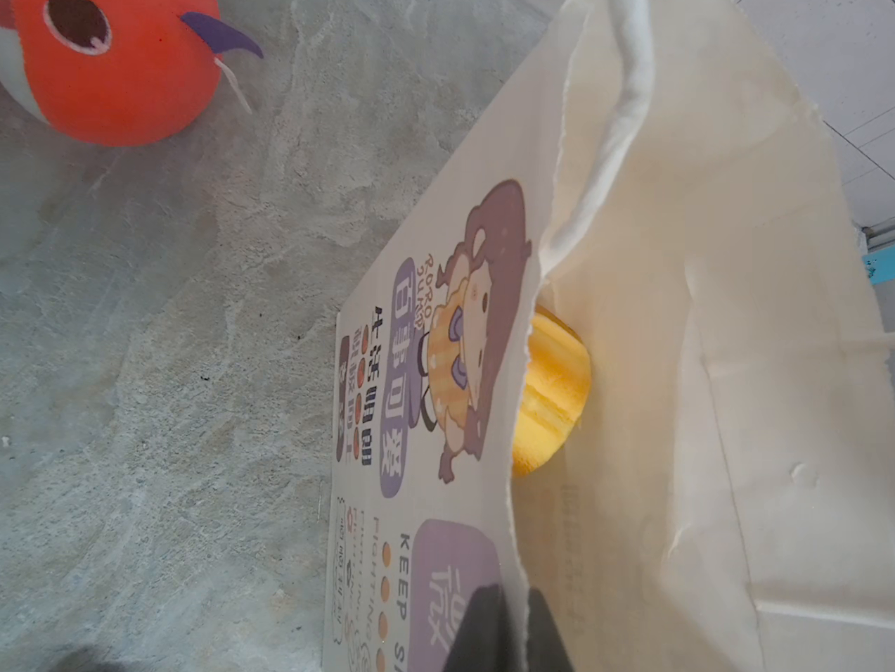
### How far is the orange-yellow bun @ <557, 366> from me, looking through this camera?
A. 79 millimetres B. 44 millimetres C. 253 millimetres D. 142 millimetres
C

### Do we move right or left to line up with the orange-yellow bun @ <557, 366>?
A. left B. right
B

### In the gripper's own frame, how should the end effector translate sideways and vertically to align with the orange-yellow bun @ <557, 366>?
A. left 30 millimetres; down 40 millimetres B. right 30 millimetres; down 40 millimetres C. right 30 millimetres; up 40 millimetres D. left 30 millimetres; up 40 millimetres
B

